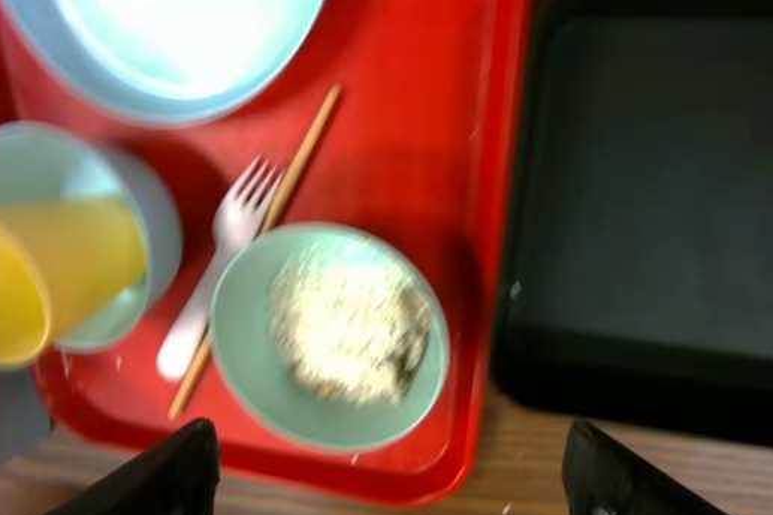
For the red serving tray at x=422, y=54 versus the bowl at x=332, y=425 in the camera frame, the vertical direction is up.
Horizontal direction the black tray at x=685, y=301 must be moved in the image to align with the gripper: left.
Vertical direction in the photo, the red serving tray at x=422, y=54 to the black tray at x=685, y=301: down.
The horizontal direction the bowl at x=332, y=425 must move in the image to reach the black tray at x=685, y=301 is right.
As seen in the photo, from the gripper the red serving tray at x=422, y=54 is off to the right.
